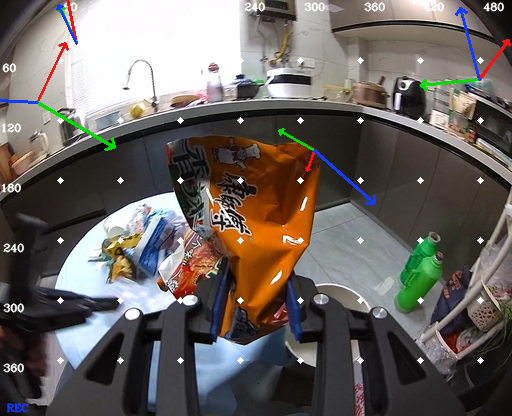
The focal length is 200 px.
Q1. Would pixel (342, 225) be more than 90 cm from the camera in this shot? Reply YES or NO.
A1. YES.

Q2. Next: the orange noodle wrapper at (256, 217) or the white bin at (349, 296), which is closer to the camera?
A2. orange noodle wrapper

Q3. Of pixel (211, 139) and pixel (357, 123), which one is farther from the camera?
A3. pixel (357, 123)

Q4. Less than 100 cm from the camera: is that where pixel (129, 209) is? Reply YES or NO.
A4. YES.

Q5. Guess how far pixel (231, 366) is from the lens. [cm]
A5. 19.5

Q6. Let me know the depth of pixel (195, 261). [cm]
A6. 13.7

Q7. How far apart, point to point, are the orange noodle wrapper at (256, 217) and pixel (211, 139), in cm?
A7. 5.3

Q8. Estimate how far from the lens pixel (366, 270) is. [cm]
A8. 96.2

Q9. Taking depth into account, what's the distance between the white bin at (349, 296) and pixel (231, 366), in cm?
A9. 30.6

